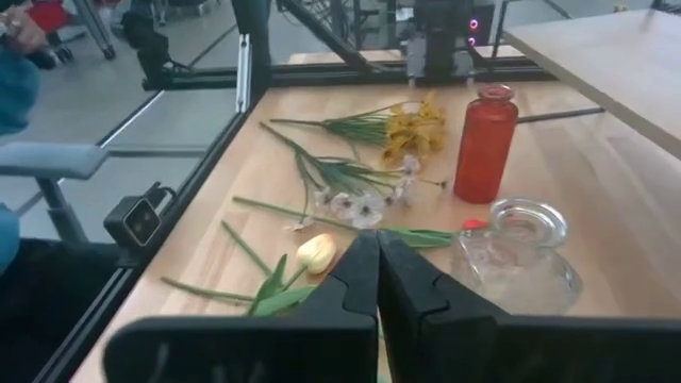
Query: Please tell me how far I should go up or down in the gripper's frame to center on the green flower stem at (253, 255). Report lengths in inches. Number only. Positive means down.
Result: 5.7
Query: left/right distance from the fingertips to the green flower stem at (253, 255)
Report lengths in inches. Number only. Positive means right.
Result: -4.1
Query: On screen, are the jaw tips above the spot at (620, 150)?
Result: no
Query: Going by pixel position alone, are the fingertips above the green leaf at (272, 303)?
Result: yes
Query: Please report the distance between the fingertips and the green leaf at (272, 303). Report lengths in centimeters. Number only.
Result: 22.7
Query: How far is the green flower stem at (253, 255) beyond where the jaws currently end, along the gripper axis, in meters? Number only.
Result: 0.233
